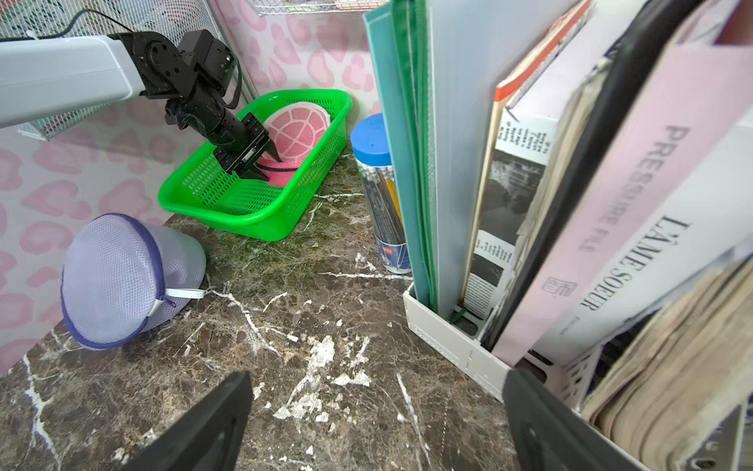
The gripper's remaining advance to be level with the pencil jar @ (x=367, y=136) is 21.3 centimeters.
To reach the laundry bag @ (x=134, y=265), the hand has to go left.
From the hand camera's perspective, the pencil jar is offset from the gripper centerline by 5.4 centimeters up.
